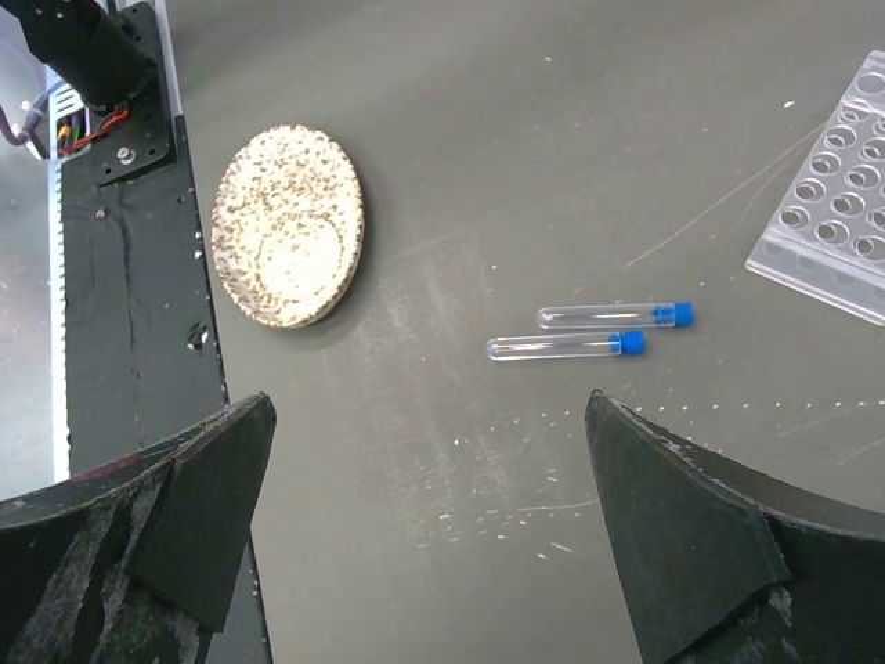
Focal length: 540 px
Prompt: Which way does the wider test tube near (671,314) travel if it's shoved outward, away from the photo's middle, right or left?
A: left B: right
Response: B

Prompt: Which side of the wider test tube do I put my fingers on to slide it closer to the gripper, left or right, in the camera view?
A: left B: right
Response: B

